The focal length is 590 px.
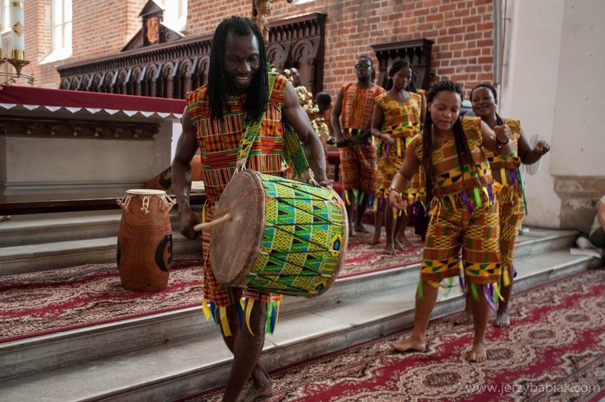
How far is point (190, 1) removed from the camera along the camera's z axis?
1066 cm

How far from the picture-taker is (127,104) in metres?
4.76

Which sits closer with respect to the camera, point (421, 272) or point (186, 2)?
point (421, 272)

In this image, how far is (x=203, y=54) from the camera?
981 cm

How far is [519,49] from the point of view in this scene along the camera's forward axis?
669cm

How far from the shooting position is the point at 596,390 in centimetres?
297

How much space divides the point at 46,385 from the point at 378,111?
11.8 ft

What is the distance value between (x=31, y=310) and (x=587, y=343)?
10.8 ft

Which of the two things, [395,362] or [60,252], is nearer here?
[395,362]

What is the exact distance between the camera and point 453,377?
3.04 metres

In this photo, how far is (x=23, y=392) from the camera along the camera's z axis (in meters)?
2.37

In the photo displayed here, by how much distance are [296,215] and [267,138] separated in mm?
408

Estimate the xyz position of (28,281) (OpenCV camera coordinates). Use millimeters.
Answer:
(-1667, 490, 3566)

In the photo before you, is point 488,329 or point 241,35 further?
point 488,329

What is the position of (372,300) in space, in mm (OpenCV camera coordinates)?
(489, 694, 4086)

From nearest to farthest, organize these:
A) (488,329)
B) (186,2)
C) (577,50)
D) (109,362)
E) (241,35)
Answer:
(241,35) < (109,362) < (488,329) < (577,50) < (186,2)

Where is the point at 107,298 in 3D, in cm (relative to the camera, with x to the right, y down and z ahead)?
(-108, 54, 325)

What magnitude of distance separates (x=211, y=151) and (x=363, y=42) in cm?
612

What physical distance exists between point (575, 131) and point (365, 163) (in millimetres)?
2725

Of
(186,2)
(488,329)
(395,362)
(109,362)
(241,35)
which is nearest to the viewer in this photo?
(241,35)

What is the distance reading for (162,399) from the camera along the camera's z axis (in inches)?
101

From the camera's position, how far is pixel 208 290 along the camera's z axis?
2332 millimetres

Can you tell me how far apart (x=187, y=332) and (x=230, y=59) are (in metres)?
1.58
